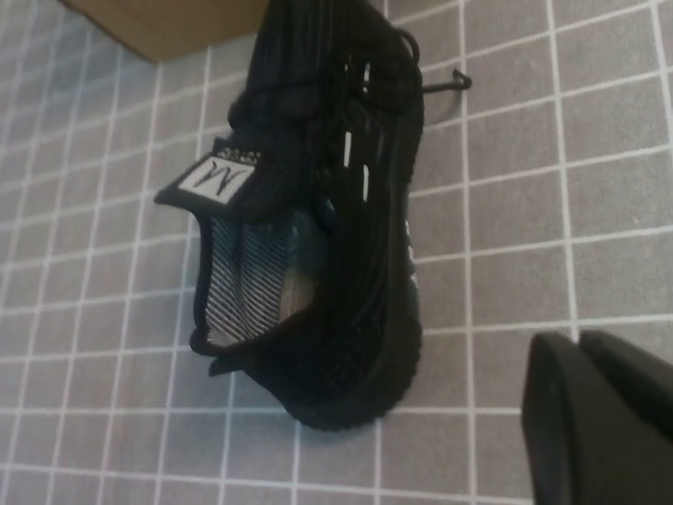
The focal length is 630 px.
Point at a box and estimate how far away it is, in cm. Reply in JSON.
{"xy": [162, 31], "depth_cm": 45.3}
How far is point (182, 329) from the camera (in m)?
0.406
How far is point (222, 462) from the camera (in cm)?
36.2
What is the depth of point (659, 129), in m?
0.292
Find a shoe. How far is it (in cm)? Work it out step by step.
Position in the image: (342, 110)
Edges: (173, 183), (407, 227)
Apparent size = √((407 - 173)² + (227 - 183)²) = 238 px
Physical size ≈ 11.7 cm
Depth = focal length × physical size / apparent size = 630 × 11.7 / 238 = 31.0 cm
